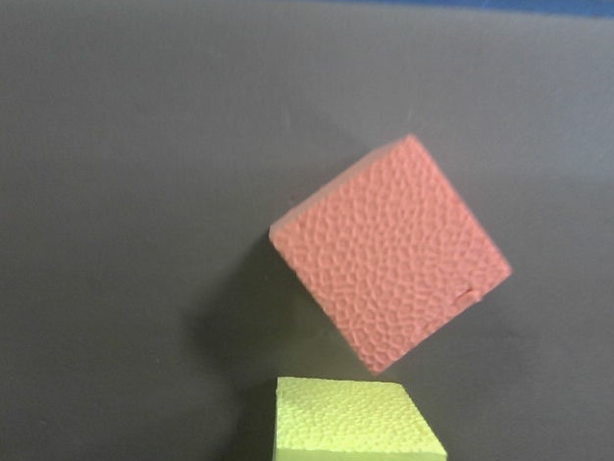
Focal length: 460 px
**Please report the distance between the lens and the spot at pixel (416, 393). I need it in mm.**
221

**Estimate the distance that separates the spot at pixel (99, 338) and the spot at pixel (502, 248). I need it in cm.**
19.3

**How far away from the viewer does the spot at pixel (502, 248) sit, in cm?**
21.8

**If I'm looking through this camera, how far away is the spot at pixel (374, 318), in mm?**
154

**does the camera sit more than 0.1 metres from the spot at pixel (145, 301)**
Yep.

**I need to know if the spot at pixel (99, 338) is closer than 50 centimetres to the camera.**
Yep.

